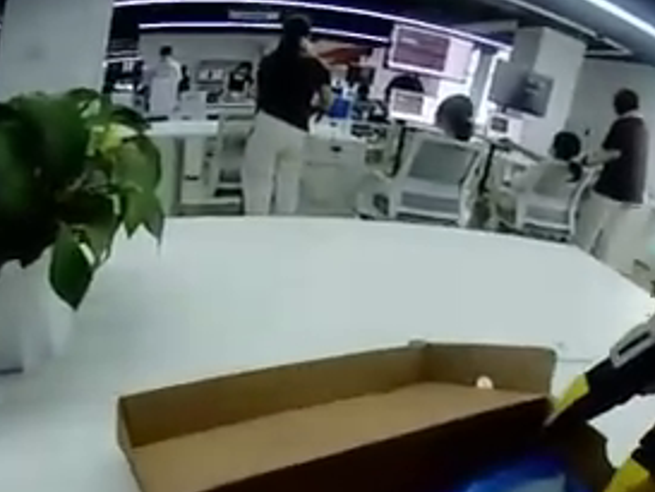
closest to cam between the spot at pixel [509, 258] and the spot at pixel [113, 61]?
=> The spot at pixel [509, 258].
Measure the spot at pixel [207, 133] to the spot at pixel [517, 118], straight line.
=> Approx. 219 cm.
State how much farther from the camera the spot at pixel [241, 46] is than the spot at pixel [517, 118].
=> Approx. 257 cm.
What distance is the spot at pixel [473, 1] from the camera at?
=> Approx. 517 cm.
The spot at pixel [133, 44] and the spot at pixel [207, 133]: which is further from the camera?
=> The spot at pixel [133, 44].
